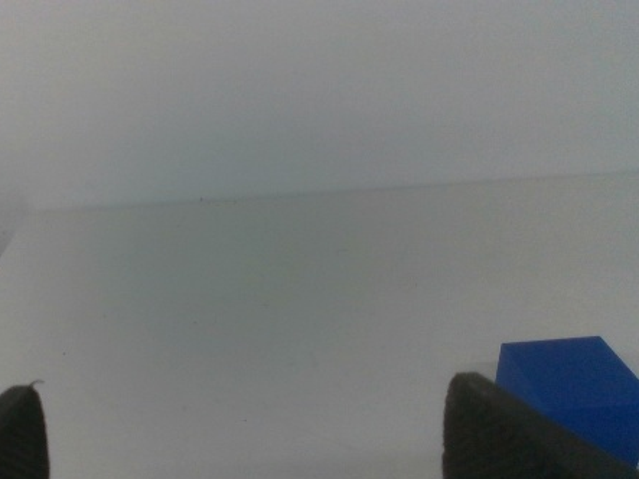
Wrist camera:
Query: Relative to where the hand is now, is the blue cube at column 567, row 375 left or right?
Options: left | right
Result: right
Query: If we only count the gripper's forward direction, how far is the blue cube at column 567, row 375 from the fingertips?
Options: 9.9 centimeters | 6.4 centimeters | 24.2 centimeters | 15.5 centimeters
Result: 15.5 centimeters
